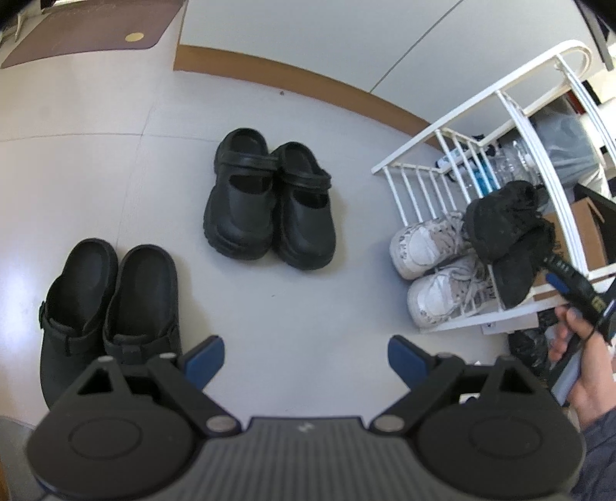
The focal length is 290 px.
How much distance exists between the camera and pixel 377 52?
1.648 ft

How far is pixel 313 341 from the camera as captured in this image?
501mm

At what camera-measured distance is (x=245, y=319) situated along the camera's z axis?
46.0cm

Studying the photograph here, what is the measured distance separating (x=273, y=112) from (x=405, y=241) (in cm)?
42.5

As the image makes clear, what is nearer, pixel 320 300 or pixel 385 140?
pixel 320 300

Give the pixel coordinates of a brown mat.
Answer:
(96, 34)

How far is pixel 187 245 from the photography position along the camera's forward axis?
1.467 feet

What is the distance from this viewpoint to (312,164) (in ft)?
1.76

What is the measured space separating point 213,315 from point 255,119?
0.44 meters

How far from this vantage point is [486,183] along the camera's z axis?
0.57m

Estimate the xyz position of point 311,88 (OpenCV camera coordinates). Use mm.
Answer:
(11, -476, 630)

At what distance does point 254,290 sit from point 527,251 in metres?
0.51

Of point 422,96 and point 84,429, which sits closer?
point 84,429

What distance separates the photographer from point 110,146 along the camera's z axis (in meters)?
0.42

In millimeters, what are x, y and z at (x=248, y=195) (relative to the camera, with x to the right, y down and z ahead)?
(-91, -120, 429)

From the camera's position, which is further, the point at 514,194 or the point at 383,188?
the point at 383,188

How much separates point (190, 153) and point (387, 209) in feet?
1.54

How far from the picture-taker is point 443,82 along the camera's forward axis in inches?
22.39

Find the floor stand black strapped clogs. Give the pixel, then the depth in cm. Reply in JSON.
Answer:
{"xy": [269, 208], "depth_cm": 44.9}
